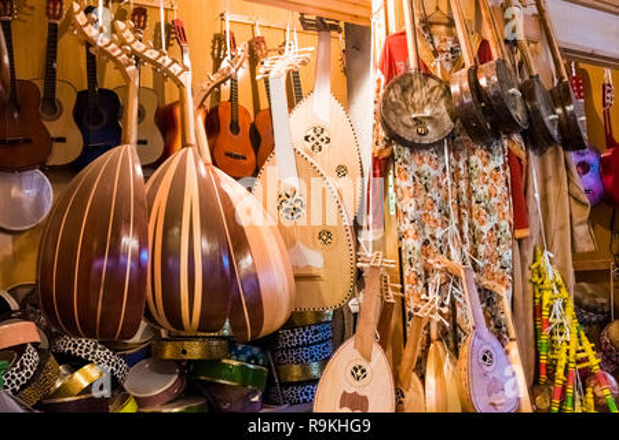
Query: Has the striped wooden oud bowl seen at (98, 250) got more than 6 m of space between it and the camera?
Result: Nope.
Query: Say the depth of the hanging instrument seen at (304, 209).
Result: 2.8 m.
Query: Give me the direct distance from the striped wooden oud bowl seen at (98, 250) to the hanging instrument seen at (304, 209).
Result: 0.8 m.
Query: Let me check the distance from the spot at (6, 293) to the spot at (363, 355).
Result: 1.2 m.
Query: depth of the spot at (6, 293)
Result: 2.9 m.
